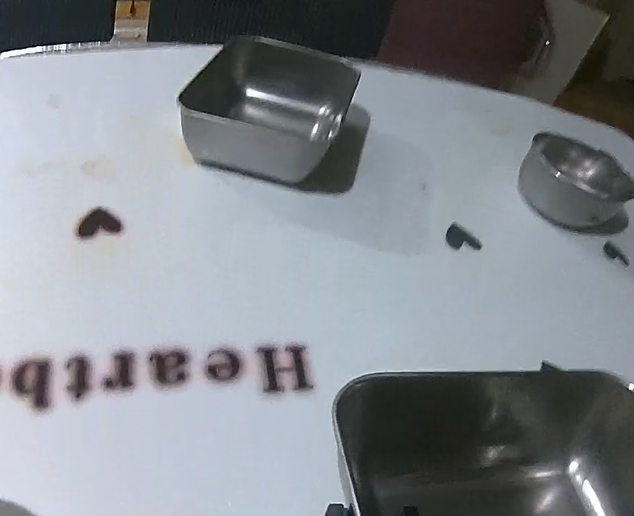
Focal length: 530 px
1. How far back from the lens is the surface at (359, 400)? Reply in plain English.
The depth of the surface at (359, 400) is 0.181 m.
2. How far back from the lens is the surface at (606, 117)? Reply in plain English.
The depth of the surface at (606, 117) is 2.390 m.
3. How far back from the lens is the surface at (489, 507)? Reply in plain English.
The depth of the surface at (489, 507) is 0.191 m.
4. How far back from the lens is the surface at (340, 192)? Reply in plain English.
The depth of the surface at (340, 192) is 0.356 m.
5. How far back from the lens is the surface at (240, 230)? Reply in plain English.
The depth of the surface at (240, 230) is 0.310 m.
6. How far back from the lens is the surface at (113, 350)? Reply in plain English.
The depth of the surface at (113, 350) is 0.236 m.
